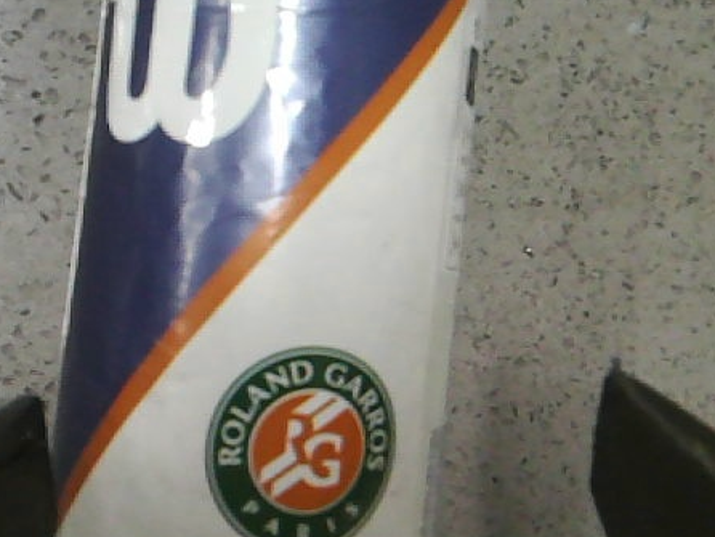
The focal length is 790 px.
**Question:** Depth reading at the can @ (284, 249)?
**Answer:** 11 cm

**Question:** Distance from point (369, 457) to the can @ (284, 249)?
**Answer:** 3 cm

**Question:** Depth of point (241, 361) from the viewer?
**Answer:** 11 cm

**Question:** How far does the camera sit from point (399, 339)?
**Answer:** 12 cm

**Question:** What's the z-distance of point (113, 180) from the camera?
**Answer:** 12 cm

**Question:** What depth does the camera see point (512, 366) at?
**Answer:** 21 cm

**Question:** How far away does point (290, 53) sit from the point where this was shot?
**Answer:** 11 cm

